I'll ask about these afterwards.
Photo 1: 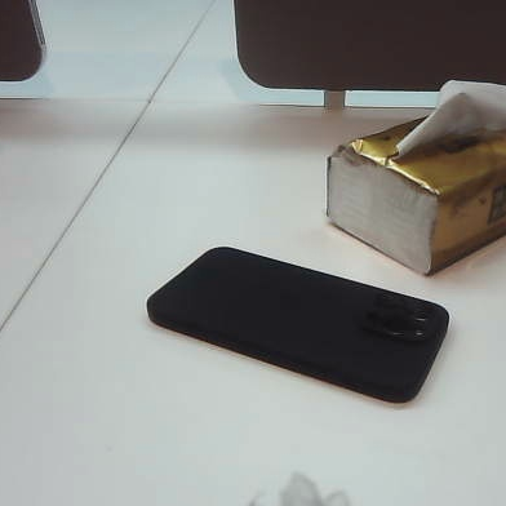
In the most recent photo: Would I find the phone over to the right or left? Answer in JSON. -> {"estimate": "right"}
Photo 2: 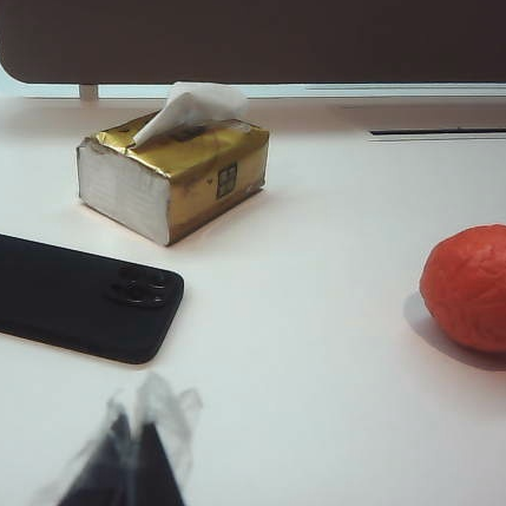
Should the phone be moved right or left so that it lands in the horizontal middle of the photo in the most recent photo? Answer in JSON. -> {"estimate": "right"}
